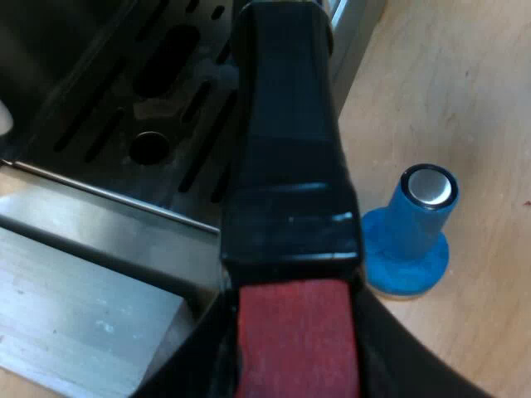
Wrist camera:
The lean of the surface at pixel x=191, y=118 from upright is 89 degrees.
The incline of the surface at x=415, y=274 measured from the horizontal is 40 degrees.
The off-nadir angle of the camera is 32 degrees.
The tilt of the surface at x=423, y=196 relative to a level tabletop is 2 degrees.
